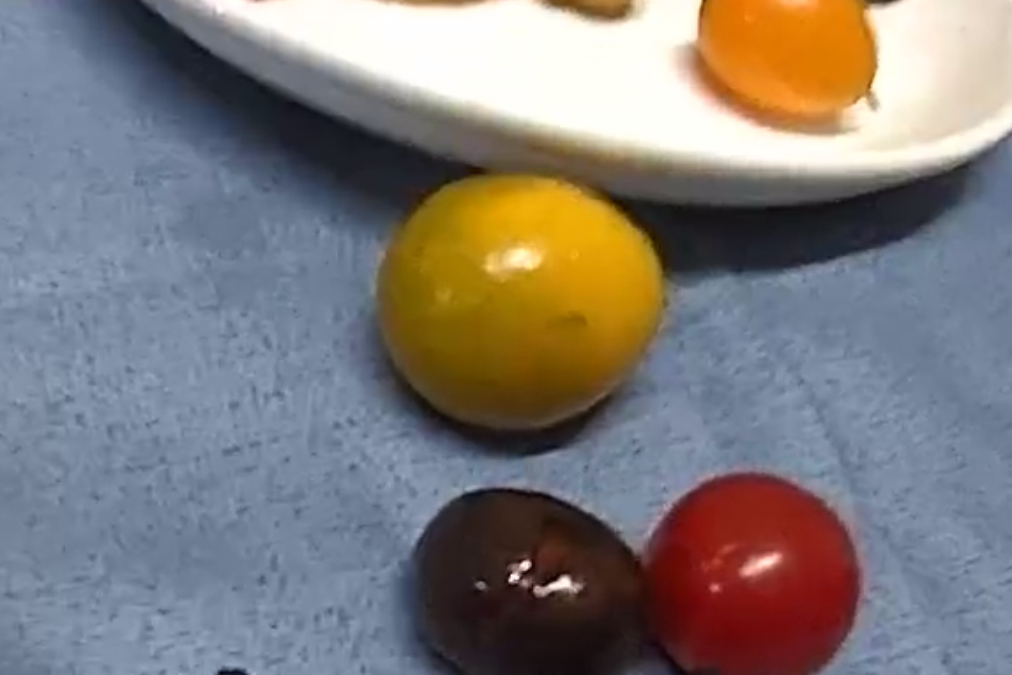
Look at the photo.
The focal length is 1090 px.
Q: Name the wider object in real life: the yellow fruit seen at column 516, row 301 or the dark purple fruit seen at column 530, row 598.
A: the yellow fruit
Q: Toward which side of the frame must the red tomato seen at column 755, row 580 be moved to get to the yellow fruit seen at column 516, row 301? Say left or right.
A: left
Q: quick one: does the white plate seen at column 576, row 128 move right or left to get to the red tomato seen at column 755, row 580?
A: right
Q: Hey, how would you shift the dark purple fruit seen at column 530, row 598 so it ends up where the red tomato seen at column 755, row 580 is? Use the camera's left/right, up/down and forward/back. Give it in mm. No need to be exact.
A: right: 28mm, up: 1mm and forward: 4mm
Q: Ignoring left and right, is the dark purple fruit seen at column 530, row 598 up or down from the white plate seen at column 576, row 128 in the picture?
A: down
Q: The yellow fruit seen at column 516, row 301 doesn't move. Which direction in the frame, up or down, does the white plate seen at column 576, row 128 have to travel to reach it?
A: down
